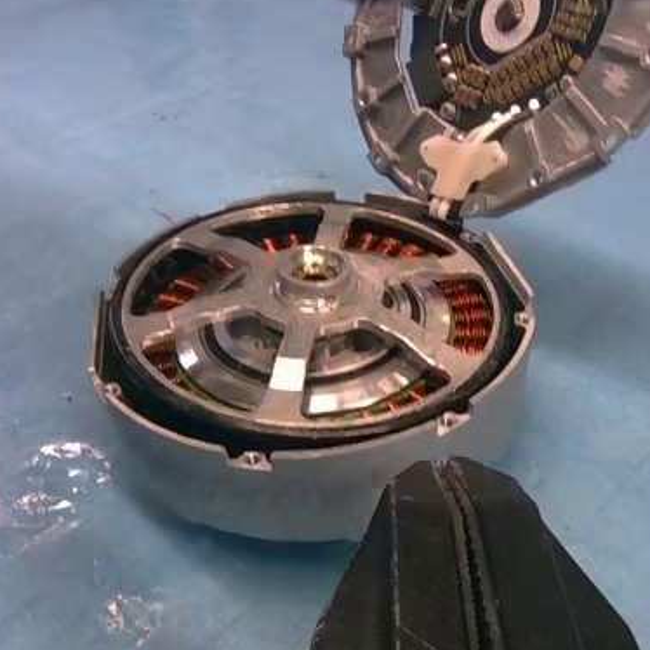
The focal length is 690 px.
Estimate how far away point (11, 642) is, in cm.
13.5
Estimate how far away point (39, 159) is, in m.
0.29
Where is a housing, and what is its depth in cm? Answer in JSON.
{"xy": [320, 466], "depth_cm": 12.6}
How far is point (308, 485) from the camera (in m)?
0.13
